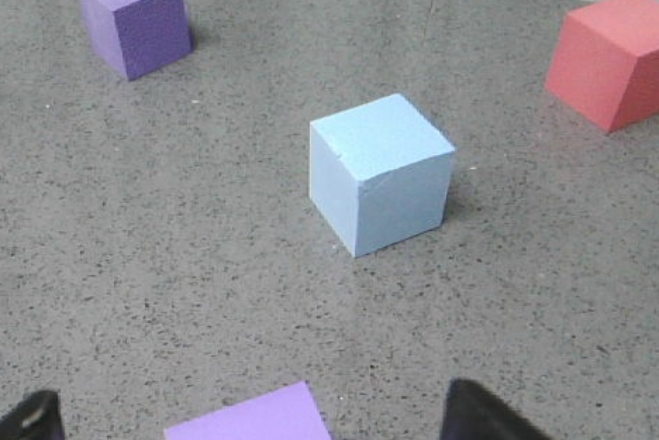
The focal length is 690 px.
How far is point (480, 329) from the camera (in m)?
0.370
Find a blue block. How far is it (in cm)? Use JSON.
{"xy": [379, 161], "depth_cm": 37.3}
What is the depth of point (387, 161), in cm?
37.3
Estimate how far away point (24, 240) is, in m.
0.432
